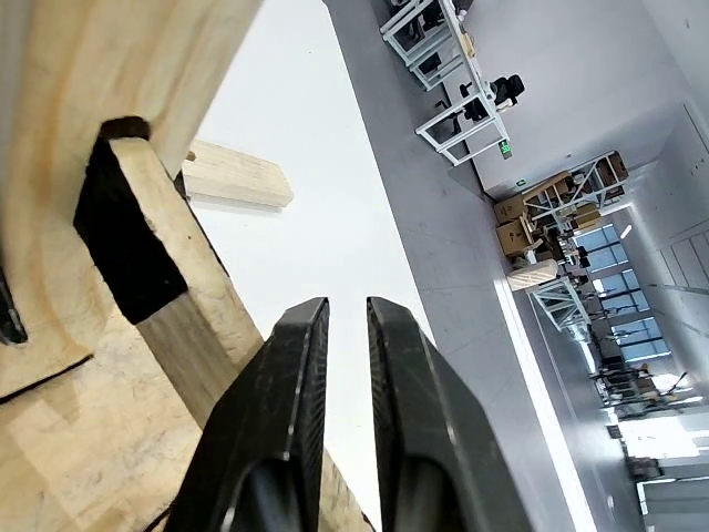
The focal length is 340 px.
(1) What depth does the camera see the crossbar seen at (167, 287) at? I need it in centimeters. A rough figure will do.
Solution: Estimated at 7 centimeters.
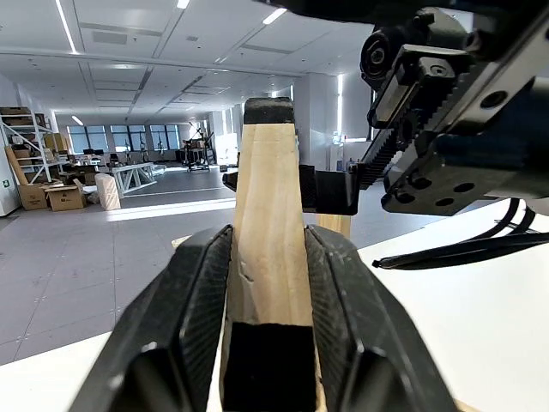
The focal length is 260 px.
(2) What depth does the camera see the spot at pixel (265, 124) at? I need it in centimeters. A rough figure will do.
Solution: Estimated at 12 centimeters.
